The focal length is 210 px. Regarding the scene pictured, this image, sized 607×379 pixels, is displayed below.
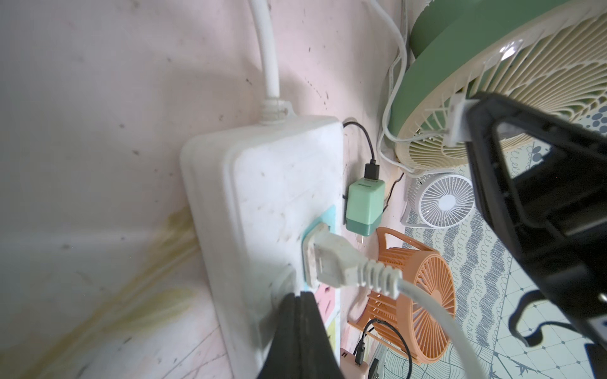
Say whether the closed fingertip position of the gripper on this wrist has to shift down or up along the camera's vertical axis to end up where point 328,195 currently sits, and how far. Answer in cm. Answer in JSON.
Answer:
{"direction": "up", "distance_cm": 4.5}

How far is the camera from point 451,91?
0.180 meters

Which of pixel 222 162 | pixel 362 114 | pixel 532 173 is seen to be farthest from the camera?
pixel 362 114

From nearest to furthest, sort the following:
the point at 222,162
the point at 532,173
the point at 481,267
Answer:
the point at 222,162 < the point at 532,173 < the point at 481,267

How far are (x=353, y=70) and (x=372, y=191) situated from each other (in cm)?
9.6

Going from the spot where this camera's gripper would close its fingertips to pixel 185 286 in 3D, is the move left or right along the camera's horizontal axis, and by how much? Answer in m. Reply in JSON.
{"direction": "left", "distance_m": 0.046}

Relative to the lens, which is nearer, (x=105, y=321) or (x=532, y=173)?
(x=105, y=321)

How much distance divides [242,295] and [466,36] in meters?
0.225

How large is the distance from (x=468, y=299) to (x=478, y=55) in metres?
0.639

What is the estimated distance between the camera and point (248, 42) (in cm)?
8.4

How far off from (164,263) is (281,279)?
44 millimetres

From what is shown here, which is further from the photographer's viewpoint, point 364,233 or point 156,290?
point 364,233

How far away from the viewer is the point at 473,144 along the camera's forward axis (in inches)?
5.17

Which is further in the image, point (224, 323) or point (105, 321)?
point (224, 323)

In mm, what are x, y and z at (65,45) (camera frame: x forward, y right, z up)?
(48, -54, 30)

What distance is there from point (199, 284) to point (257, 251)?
0.112 ft

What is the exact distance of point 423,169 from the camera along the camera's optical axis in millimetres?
313

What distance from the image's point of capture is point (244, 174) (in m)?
0.066

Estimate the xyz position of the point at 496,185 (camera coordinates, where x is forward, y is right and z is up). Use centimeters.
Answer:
(12.2, 11.3, 0.0)

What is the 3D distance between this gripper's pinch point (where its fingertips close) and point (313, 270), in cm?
1.8

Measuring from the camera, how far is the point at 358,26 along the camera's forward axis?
0.520 ft

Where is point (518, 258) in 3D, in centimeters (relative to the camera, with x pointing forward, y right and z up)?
(12.0, 12.3, -3.9)

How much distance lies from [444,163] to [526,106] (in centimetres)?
20.2

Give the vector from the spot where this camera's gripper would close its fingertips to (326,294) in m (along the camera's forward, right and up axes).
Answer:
(0.037, 0.016, -0.013)

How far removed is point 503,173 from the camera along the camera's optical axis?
4.73 inches

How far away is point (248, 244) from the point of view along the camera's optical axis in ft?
0.236

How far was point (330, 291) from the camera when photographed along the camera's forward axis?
0.138 metres
